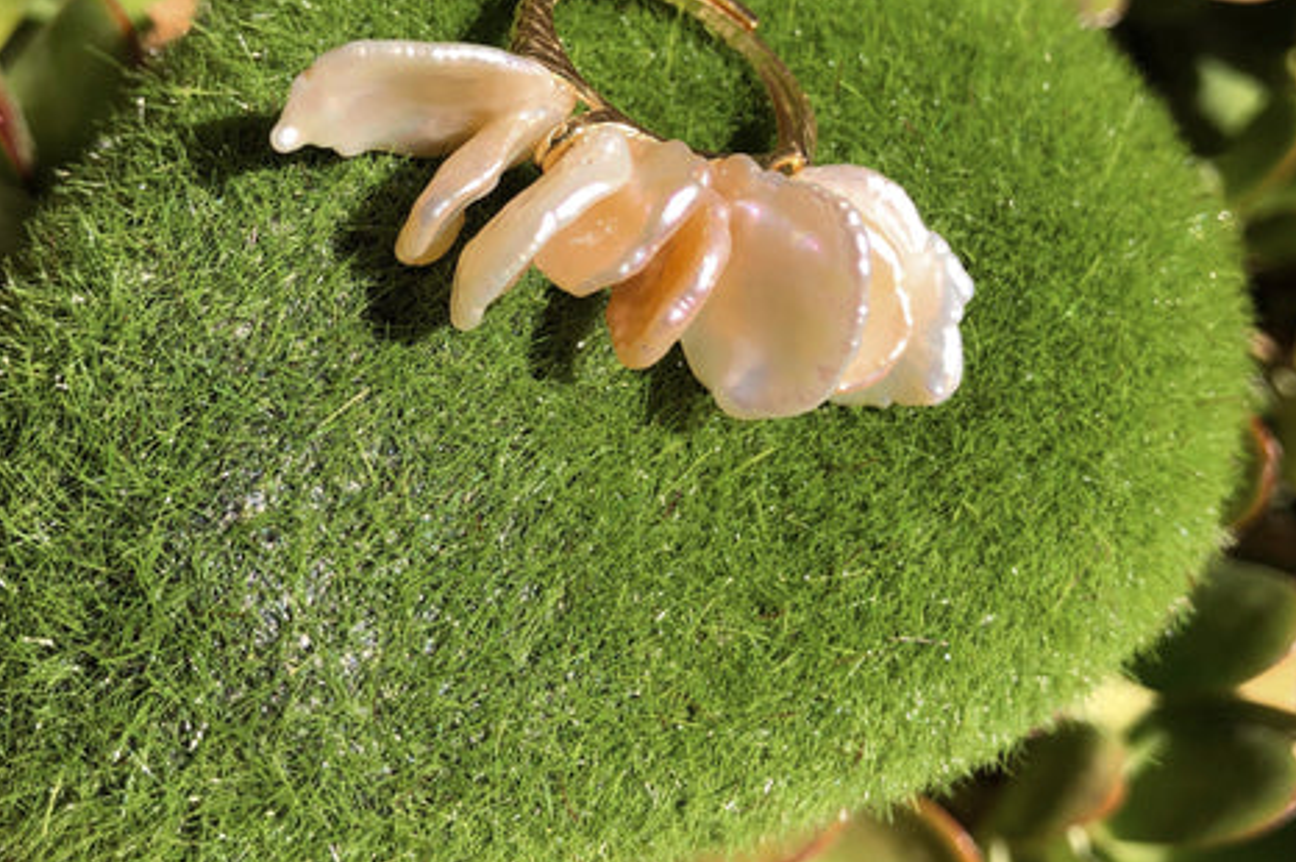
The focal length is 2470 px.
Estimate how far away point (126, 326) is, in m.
0.165
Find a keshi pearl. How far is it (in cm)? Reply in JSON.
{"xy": [410, 95], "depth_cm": 16.2}
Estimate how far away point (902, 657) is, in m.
0.174
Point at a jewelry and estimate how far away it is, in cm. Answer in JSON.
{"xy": [654, 209], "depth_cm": 16.2}
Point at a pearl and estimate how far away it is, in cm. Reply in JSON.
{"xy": [780, 296], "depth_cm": 16.2}
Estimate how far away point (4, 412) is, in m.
0.165
